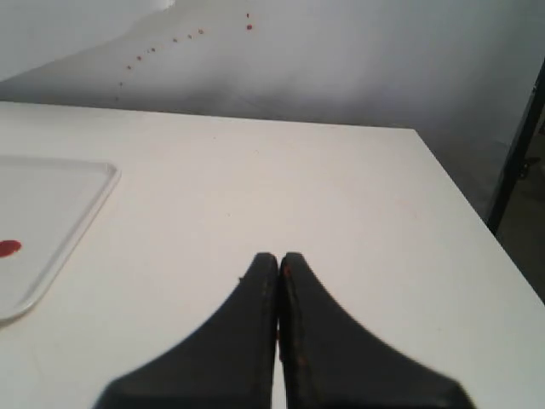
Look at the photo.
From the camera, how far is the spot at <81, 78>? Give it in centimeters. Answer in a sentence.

The photo places the spot at <81, 78> at a depth of 68 cm.

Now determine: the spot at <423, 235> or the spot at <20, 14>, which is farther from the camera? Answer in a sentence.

From the camera's viewpoint, the farther of the spot at <423, 235> and the spot at <20, 14> is the spot at <20, 14>.

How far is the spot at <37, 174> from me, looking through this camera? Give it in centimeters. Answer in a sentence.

The camera is separated from the spot at <37, 174> by 50 cm.

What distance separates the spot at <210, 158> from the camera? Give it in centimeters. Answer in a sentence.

Relative to the camera, the spot at <210, 158> sits at a depth of 57 cm.

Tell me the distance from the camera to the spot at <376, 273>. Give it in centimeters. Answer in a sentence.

The depth at the spot at <376, 273> is 40 cm.

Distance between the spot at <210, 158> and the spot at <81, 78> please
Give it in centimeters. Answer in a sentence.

Measured point to point, the spot at <210, 158> and the spot at <81, 78> are 28 cm apart.

